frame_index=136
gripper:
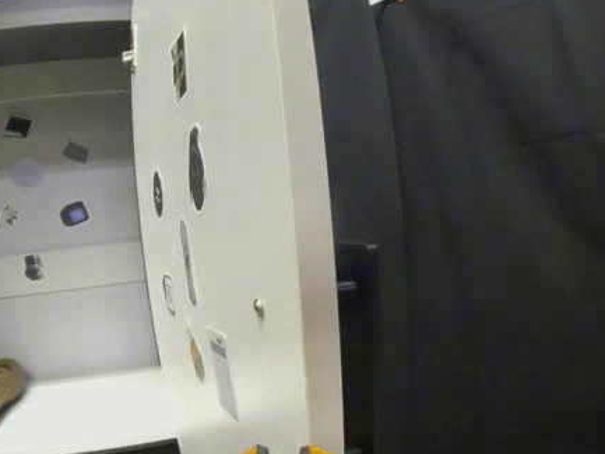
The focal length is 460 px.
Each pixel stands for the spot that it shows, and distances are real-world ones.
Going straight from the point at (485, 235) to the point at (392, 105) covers 49.2 centimeters.
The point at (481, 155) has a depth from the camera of 110.6 centimeters.
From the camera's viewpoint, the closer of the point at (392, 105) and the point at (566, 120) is the point at (566, 120).
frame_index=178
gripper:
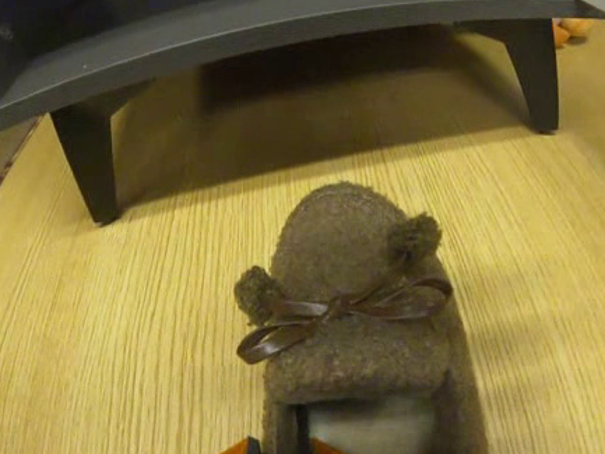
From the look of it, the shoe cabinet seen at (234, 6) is 21.8 centimeters from the camera.
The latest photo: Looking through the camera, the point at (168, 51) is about 18.9 centimeters away.
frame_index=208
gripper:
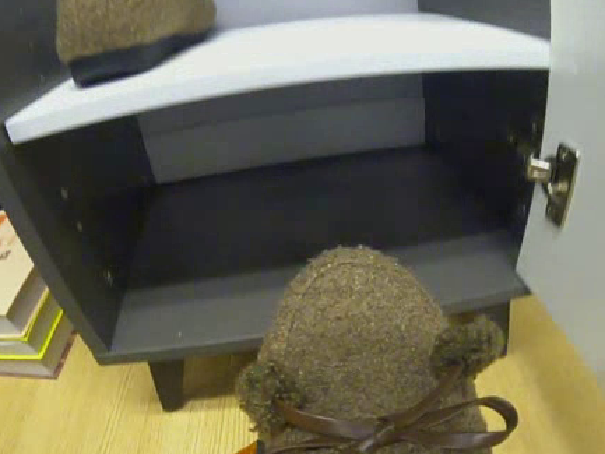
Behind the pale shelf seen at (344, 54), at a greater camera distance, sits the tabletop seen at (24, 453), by 10.6 centimeters.
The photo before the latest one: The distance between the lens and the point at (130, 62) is 18.8 centimeters.
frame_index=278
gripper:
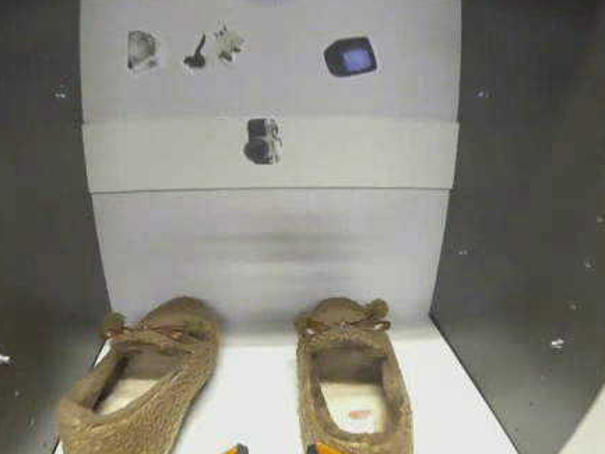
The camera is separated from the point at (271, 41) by 38.3 centimeters.
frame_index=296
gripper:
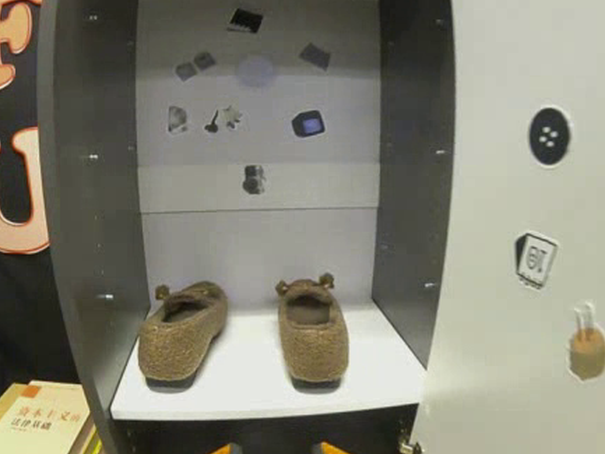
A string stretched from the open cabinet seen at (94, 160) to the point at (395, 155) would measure 37.6 centimeters.
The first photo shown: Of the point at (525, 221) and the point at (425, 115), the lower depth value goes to the point at (525, 221).
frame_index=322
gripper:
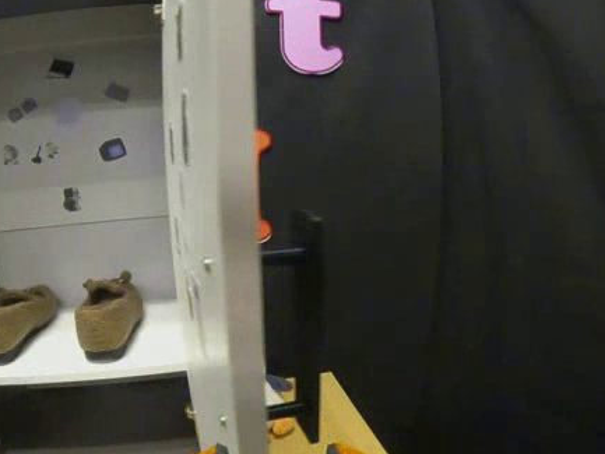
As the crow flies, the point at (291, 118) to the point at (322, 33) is 29.3 centimeters.
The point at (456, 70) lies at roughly 123.5 centimeters from the camera.
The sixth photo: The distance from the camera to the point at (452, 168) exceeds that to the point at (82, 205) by 57.7 centimeters.
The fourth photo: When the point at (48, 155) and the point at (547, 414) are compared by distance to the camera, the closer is the point at (547, 414).
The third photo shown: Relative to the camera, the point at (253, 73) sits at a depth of 21.3 centimeters.
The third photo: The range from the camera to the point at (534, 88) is 28.4 centimeters.
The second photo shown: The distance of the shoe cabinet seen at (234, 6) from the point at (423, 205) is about 16.2 centimeters.
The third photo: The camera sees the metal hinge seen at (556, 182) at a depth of 27.1 centimeters.
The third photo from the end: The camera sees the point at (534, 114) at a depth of 28.0 centimeters.
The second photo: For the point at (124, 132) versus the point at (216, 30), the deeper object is the point at (124, 132).
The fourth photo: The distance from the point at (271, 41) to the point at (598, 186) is 30.1 centimeters.
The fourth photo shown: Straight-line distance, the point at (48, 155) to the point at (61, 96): 6.5 centimeters.
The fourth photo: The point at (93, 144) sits 38.8 centimeters from the camera.
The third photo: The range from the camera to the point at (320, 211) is 44.6 centimeters.
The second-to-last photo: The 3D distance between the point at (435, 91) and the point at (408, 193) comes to 15.4 centimeters.
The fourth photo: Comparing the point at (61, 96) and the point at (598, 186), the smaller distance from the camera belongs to the point at (598, 186).
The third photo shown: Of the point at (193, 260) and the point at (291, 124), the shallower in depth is the point at (193, 260).
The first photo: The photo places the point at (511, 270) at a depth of 104.2 centimeters.
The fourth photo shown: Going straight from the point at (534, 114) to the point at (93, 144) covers 36.9 centimeters.
